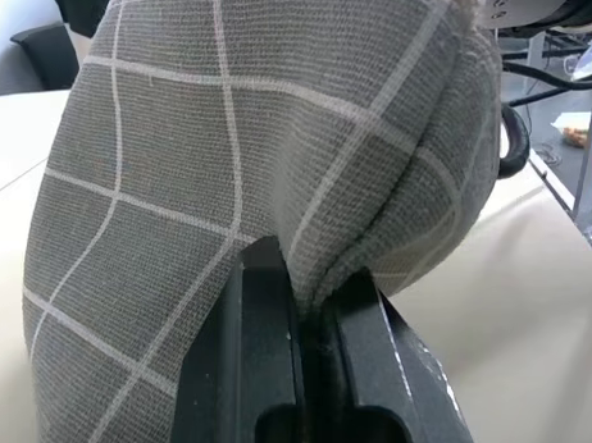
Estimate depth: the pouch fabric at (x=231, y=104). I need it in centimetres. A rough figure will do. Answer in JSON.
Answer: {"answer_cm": 11}
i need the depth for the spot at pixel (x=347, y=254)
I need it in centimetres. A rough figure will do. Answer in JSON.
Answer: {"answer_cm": 7}
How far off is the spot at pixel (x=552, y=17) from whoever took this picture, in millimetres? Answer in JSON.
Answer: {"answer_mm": 236}
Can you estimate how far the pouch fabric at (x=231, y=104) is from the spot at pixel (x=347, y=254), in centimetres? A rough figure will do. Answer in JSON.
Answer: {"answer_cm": 5}
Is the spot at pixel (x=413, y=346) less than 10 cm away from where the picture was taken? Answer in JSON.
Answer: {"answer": true}
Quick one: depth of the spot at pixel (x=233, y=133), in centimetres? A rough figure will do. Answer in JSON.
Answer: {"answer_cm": 11}
